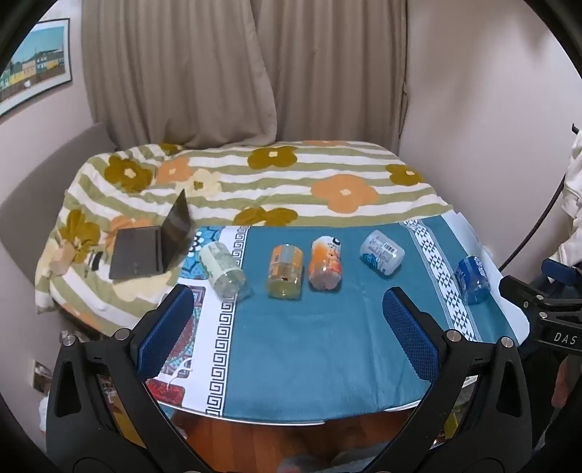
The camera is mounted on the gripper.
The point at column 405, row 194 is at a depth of 91.5 cm.
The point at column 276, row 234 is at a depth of 50.8 cm.
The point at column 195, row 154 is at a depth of 120.7 cm.
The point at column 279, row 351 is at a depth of 30.8 cm.
